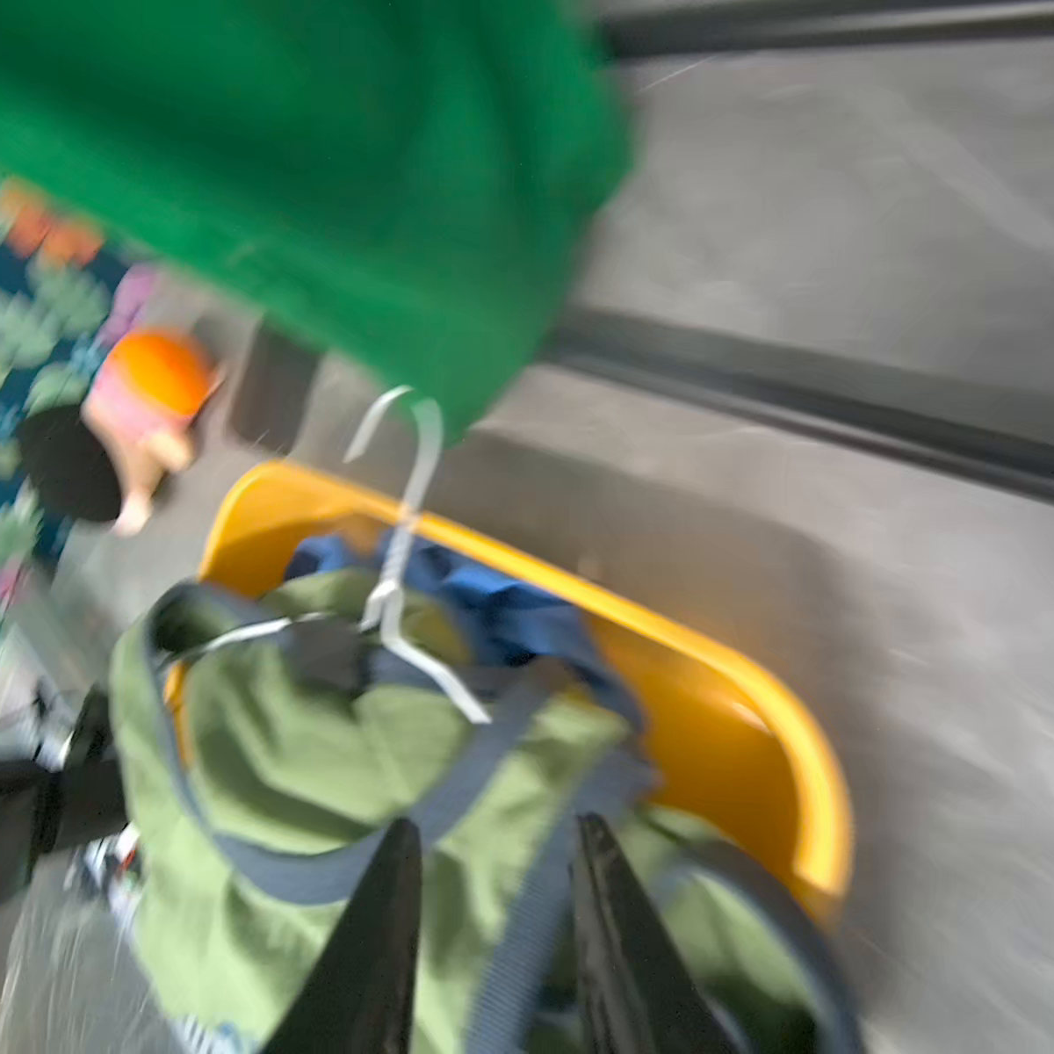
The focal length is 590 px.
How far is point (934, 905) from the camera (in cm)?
22.5
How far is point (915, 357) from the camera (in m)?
0.253
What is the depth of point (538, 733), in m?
0.223
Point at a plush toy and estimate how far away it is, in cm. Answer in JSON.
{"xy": [97, 451], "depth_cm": 49.0}
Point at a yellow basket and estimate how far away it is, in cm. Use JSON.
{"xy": [735, 744], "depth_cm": 25.9}
